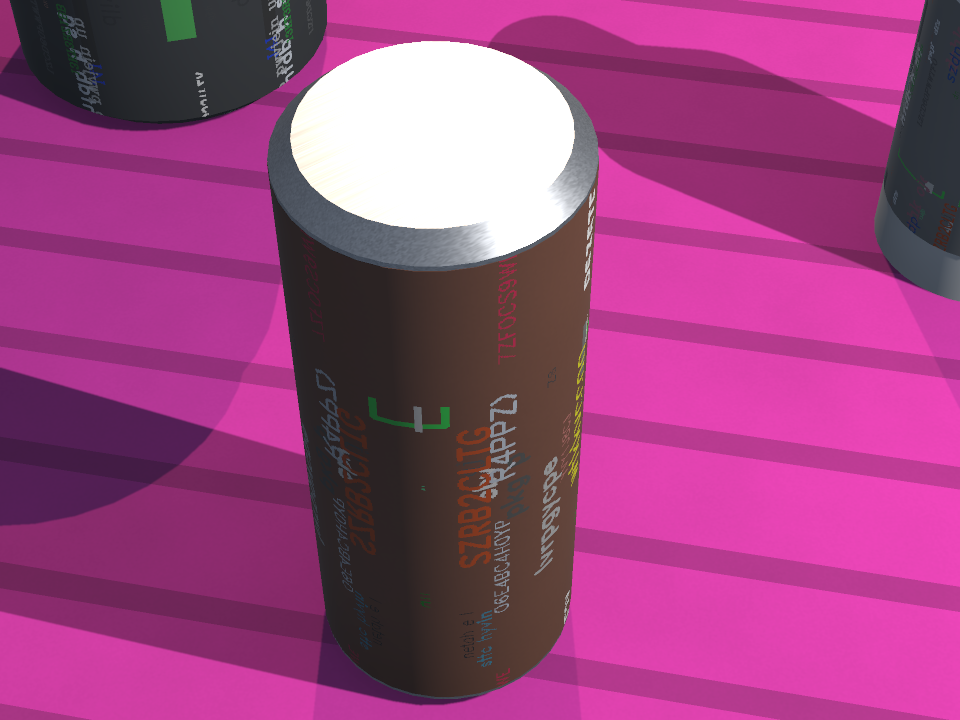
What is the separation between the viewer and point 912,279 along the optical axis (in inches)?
16.98

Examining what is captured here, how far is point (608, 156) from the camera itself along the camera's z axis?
46.4 cm

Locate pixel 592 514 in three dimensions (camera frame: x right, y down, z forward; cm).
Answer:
(2.5, 3.5, 38.4)

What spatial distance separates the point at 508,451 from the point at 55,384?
16.1cm

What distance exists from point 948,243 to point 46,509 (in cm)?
22.5

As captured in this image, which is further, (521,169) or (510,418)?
(510,418)

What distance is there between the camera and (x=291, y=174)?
0.263 metres

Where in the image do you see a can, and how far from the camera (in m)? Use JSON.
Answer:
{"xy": [439, 353], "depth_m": 0.268}

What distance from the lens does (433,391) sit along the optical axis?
0.902 feet

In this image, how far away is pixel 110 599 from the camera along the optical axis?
36.9 centimetres

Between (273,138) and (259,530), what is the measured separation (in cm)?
13.3

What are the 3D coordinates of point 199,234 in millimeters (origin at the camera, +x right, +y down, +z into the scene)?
(-74, -33, 444)

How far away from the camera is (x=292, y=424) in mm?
402

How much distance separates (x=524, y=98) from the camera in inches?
10.75

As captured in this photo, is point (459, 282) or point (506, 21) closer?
point (459, 282)

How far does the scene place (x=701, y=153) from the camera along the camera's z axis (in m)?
0.465

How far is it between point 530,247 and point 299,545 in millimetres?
143

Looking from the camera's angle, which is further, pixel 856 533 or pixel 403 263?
pixel 856 533
